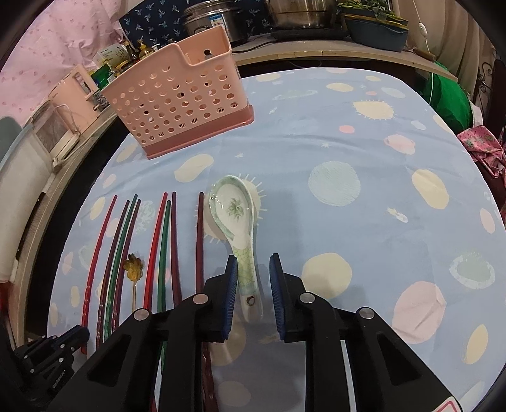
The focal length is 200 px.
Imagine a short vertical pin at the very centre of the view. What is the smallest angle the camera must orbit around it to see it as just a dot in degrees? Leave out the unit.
38
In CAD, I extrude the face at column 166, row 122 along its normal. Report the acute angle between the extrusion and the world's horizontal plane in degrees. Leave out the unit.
1
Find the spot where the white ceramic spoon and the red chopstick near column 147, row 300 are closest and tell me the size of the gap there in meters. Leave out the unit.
0.065
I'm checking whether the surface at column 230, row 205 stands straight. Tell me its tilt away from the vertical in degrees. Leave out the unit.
79
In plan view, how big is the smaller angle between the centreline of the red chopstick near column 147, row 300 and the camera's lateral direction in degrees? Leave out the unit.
87
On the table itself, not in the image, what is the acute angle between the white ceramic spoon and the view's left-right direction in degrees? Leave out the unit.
71
